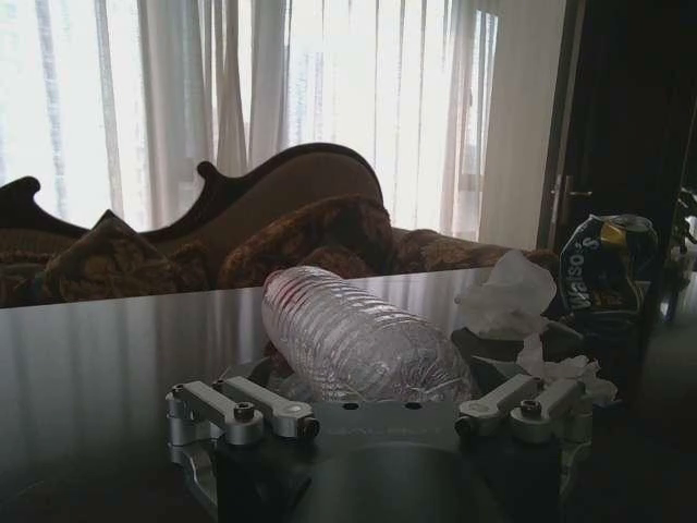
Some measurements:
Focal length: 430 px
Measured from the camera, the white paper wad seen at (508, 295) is 1 foot away.
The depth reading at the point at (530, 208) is 7 feet.
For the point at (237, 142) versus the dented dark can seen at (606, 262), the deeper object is the point at (237, 142).
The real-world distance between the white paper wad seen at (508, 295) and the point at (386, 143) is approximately 8 feet.
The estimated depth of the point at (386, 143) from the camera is 9 feet.
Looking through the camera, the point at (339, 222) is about 5 feet away.
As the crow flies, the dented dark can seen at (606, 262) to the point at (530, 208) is 6 feet.
